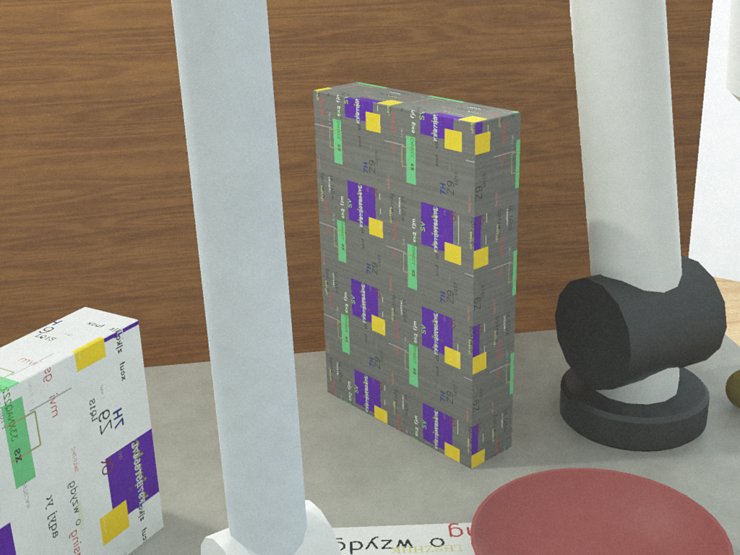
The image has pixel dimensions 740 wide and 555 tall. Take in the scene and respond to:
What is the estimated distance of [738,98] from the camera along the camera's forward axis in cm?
20.9

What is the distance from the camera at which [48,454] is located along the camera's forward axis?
690 millimetres

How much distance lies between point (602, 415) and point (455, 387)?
14.2cm

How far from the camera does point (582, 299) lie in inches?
35.55

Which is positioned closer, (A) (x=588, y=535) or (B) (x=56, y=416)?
(B) (x=56, y=416)

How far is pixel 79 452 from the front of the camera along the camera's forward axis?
71.6 centimetres

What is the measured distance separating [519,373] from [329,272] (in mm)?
240

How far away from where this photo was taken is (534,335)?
1139mm

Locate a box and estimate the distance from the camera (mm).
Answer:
(420, 262), 862 mm

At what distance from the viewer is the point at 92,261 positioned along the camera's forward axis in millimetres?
1116

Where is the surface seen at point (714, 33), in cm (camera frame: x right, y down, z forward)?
(116.3, -82.4, 337.1)

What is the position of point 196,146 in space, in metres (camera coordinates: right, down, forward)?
(-0.082, -0.062, 0.470)

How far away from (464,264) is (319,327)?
1.308 feet

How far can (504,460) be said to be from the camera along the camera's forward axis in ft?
2.94

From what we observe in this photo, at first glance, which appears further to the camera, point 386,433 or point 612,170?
point 386,433

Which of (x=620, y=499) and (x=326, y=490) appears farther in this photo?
(x=326, y=490)

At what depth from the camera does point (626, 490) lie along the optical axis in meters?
0.80

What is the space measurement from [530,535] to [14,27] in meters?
0.71
